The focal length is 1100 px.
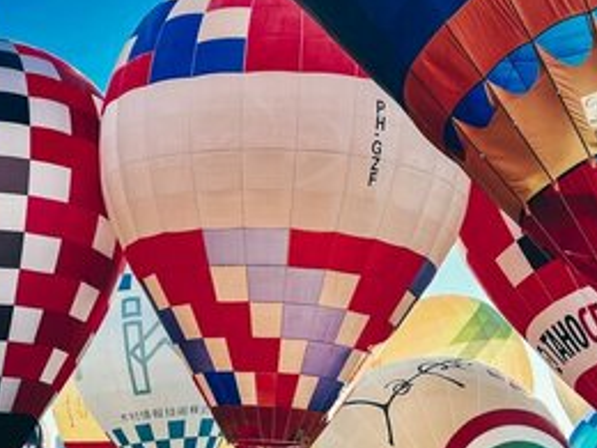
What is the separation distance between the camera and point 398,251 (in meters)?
12.8

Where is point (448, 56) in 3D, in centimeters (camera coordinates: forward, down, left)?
(670, -100, -89)

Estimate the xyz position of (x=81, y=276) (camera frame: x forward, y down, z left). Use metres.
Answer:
(13.78, 0.67, 2.75)

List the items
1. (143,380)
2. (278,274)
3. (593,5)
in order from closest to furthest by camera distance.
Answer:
(593,5) < (278,274) < (143,380)

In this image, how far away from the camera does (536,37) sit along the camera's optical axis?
628 cm

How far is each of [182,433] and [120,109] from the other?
31.1 ft

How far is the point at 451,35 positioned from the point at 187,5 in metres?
7.02

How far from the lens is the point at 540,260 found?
1305 cm

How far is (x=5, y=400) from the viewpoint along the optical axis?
43.4 feet

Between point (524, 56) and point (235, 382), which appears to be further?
point (235, 382)

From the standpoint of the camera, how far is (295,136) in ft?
40.0

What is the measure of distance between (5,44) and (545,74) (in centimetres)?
999

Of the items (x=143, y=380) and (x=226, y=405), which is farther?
(x=143, y=380)

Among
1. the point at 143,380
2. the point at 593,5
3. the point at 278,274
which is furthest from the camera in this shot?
the point at 143,380

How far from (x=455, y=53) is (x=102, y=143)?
749 centimetres

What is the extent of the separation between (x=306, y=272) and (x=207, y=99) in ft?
7.28

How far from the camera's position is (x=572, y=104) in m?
6.28

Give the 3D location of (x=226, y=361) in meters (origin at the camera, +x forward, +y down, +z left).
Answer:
(12.53, 1.57, 0.83)

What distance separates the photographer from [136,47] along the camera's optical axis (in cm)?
1327

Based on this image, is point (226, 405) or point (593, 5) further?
point (226, 405)

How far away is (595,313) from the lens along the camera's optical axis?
12.8 meters

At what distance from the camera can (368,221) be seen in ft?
40.9

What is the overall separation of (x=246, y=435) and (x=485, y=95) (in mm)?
7073
